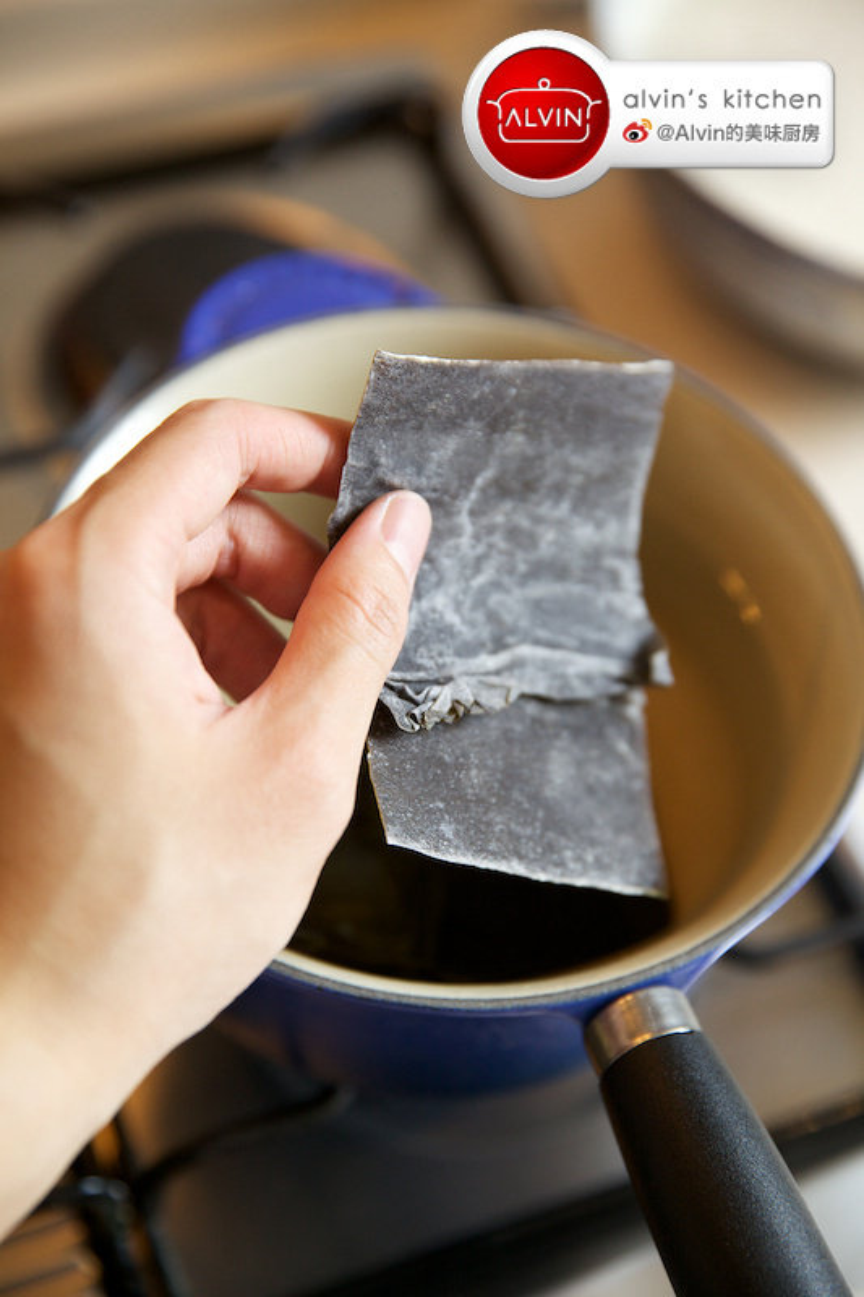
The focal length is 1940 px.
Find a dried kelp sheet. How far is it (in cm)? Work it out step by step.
Pixel: (521, 612)
Edge pixels: (501, 363), (535, 874)
Span in pixels = √((535 - 501)² + (874 - 363)²) = 512 px
Actual span ≈ 12.5 cm
Depth = focal length × actual span / span in pixels = 1940 × 12.5 / 512 = 47.4 cm
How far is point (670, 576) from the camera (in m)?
0.53
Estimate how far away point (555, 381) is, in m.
0.45
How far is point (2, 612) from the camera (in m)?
0.41
